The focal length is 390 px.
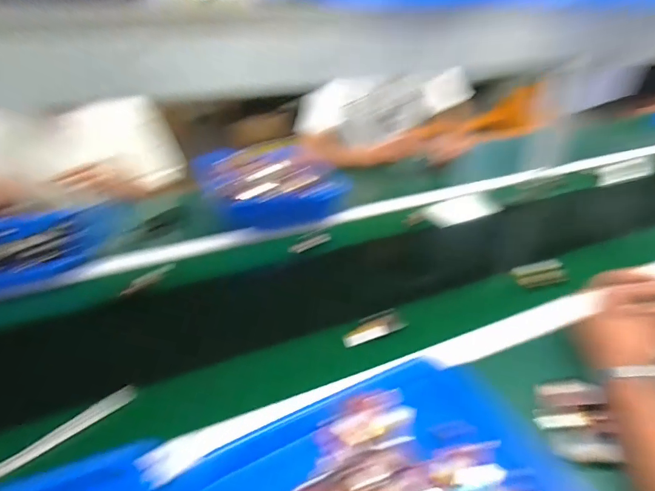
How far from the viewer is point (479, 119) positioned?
123.7 cm

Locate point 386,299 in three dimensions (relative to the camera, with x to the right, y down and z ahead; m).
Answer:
(0.162, 0.147, 1.061)

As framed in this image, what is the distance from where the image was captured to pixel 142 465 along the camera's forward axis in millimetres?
408

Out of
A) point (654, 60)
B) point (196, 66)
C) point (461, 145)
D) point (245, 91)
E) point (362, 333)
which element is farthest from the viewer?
point (654, 60)

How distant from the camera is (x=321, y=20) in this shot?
1030 millimetres

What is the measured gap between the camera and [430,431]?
0.426 meters

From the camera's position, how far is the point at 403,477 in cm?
38.5

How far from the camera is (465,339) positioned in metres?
0.553

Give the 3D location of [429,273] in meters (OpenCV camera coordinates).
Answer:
(0.286, 0.077, 1.084)

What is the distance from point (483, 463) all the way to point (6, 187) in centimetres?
118.8

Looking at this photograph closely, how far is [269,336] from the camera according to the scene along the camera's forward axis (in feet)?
2.892

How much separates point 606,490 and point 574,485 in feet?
0.090

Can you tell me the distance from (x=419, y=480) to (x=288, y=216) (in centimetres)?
59.3

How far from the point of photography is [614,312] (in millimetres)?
527

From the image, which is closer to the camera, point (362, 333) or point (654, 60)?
point (362, 333)

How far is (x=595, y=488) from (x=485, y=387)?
0.139m

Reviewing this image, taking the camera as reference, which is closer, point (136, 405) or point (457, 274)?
point (136, 405)

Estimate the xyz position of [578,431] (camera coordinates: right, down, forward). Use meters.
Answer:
(0.279, 0.207, 0.432)

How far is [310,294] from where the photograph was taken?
93.9cm

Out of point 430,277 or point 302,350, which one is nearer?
point 302,350

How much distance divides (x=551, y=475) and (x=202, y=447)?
1.223 ft

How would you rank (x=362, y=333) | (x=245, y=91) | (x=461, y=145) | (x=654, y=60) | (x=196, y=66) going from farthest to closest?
1. (x=654, y=60)
2. (x=461, y=145)
3. (x=245, y=91)
4. (x=196, y=66)
5. (x=362, y=333)

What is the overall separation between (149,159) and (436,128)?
0.868m
